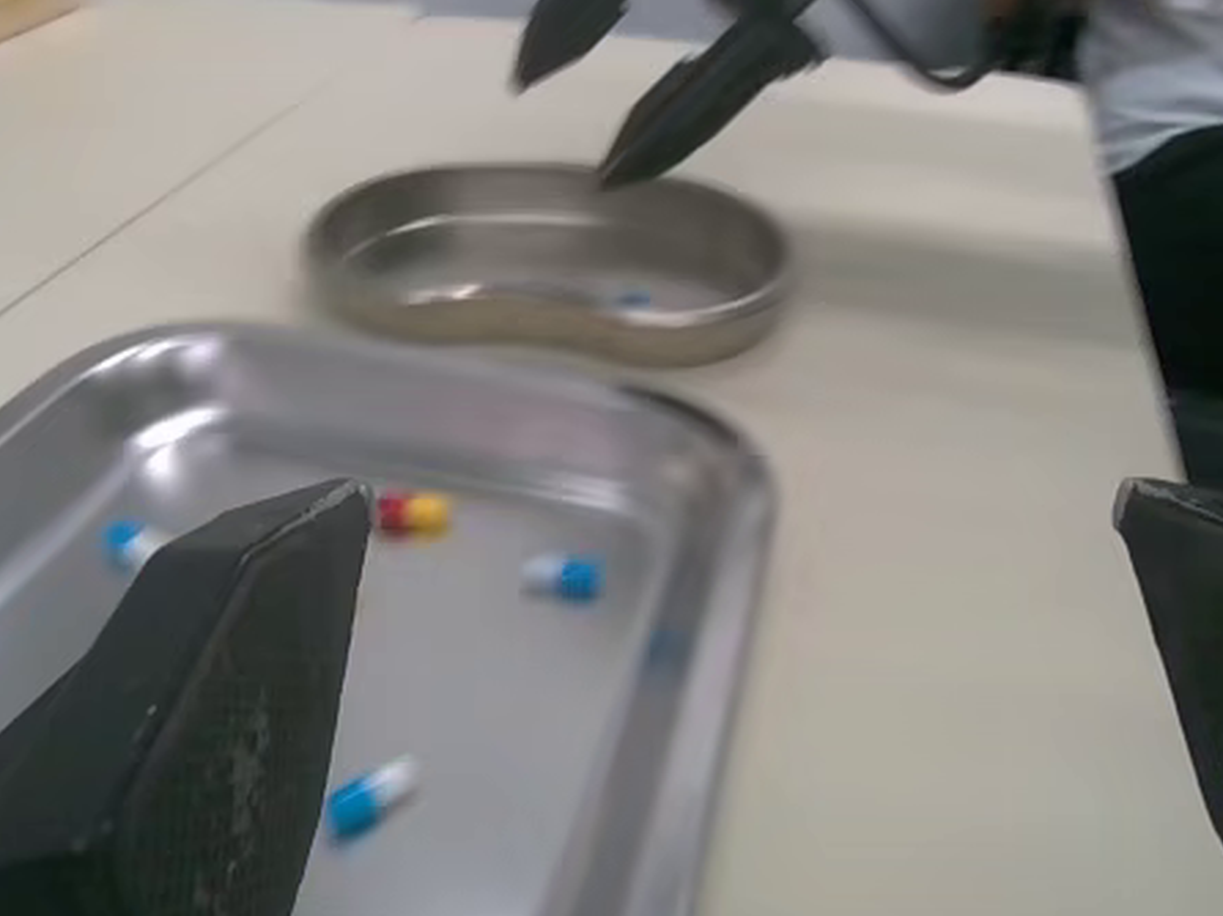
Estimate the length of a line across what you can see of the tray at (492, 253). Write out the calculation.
Physical span ≈ 16.6 cm
Edge pixels: (309, 234), (789, 285)
Span in pixels = sqrt((789 - 309)^2 + (285 - 234)^2) = 483 px
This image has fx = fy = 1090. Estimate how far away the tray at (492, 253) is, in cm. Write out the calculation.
Distance from the camera = focal length * physical span / span in pixels = 1090 * 16.6 / 483 = 37.5 cm
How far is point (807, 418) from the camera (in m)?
0.338
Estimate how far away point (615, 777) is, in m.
0.230
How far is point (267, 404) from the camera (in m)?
0.327
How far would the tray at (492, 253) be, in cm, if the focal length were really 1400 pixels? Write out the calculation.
Distance from the camera = focal length * physical span / span in pixels = 1400 * 16.6 / 483 = 48.1 cm
